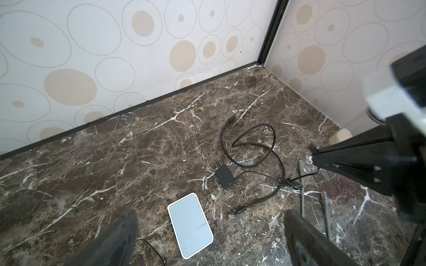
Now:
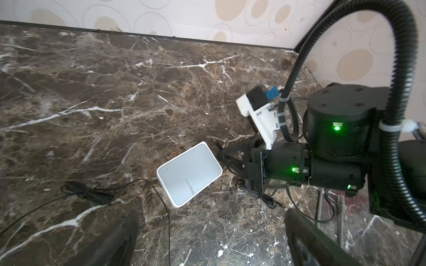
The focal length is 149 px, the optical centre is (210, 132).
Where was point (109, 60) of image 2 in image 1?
[99, 147]
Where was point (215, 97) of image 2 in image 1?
[189, 142]
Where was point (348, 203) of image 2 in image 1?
[333, 196]
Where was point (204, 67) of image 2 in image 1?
[175, 119]
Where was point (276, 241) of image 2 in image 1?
[264, 256]
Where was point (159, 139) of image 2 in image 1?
[148, 199]
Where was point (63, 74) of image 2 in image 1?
[69, 173]
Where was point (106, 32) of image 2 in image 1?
[93, 123]
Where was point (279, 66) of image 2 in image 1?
[244, 86]
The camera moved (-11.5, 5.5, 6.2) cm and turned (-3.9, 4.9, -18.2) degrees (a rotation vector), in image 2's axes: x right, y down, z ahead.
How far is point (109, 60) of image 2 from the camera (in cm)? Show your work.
Same point in image 1: (99, 147)
Lens distortion: small, but non-square pixels can throw off triangulation
Depth ≈ 32.7 cm
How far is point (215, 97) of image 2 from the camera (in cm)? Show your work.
Same point in image 1: (189, 142)
Lens distortion: small
With the camera's turn undone = (189, 142) rotated by (3.9, -4.9, 18.2) degrees = (176, 123)
Shift in x = 176 - 215 = -39 px
Pixels from centre = 176 - 210 = -34 px
Depth = (focal length · move right - pixels from centre · move ahead) / shift = (149 · (-11.5) - (-34) · 6.2) / (-39) = (-1713.5 - (-210.8)) / (-39) = -1502.7 / (-39) = 38.5 cm
